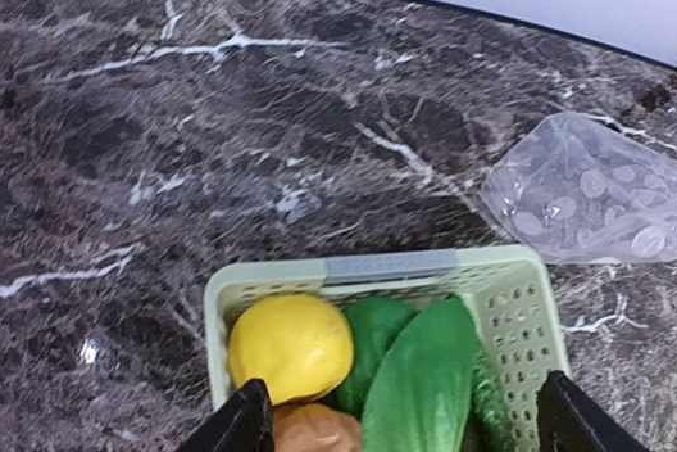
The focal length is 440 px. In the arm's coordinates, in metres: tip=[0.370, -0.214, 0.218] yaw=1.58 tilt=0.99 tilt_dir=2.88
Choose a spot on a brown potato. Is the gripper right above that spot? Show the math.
Brown potato: pixel (318, 439)
Where the gripper would land: (305, 393)
Gap right in the picture ≈ 0.005 m
Gap up in the picture ≈ -0.024 m
Picture right, in the arm's axes = (cos(yaw), sin(yaw)) = (cos(1.58), sin(1.58)) = (-0.009, 1.000)
Picture up, in the arm's axes = (-sin(yaw), cos(yaw)) = (-1.000, -0.009)
Move = gap right · picture right + gap up · picture up = 0.005 · (-0.009, 1.000) + (-0.024) · (-1.000, -0.009) = (0.024, 0.005) m
Target = tip + move = (0.370, -0.214) + (0.024, 0.005) = (0.394, -0.209) m
Distance to move = √(0.024² + 0.005²) = 0.025 m
Lined up (within 0.02 m)? 0.025 ≥ 0.02, so no
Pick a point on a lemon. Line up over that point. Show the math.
Lemon: pixel (292, 340)
Where the gripper would land: (305, 393)
Gap right in the picture ≈ -0.010 m
Gap up in the picture ≈ 0.027 m
Picture right, in the arm's axes = (cos(yaw), sin(yaw)) = (cos(1.58), sin(1.58)) = (-0.009, 1.000)
Picture up, in the arm's axes = (-sin(yaw), cos(yaw)) = (-1.000, -0.009)
Move = gap right · picture right + gap up · picture up = -0.010 · (-0.009, 1.000) + 0.027 · (-1.000, -0.009) = (-0.027, -0.010) m
Target = tip + move = (0.370, -0.214) + (-0.027, -0.010) = (0.343, -0.224) m
Distance to move = √((-0.027)² + (-0.010)²) = 0.029 m
Lined up to begin with (within 0.02 m)? 0.029 ≥ 0.02, so no
